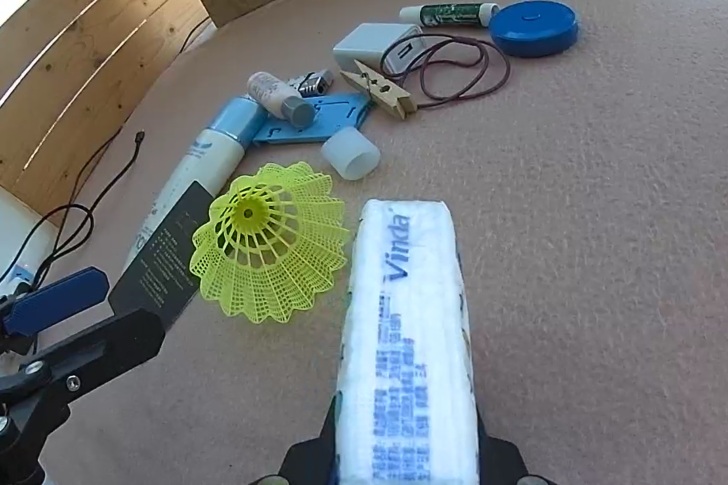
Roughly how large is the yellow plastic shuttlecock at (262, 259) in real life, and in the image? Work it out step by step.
True span ≈ 6.5 cm
Edges: (230, 316), (315, 171)
Apparent span = √((315 − 230)² + (316 − 171)²) = 168 px
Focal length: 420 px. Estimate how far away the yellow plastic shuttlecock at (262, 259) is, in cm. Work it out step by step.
Distance = focal length × true span / apparent span = 420 × 6.5 / 168 = 16.2 cm
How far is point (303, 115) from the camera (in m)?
0.212
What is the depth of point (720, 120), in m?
0.127
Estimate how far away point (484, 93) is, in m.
0.183
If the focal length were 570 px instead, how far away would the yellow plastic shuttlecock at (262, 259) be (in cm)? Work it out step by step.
Distance = focal length × true span / apparent span = 570 × 6.5 / 168 = 22.1 cm
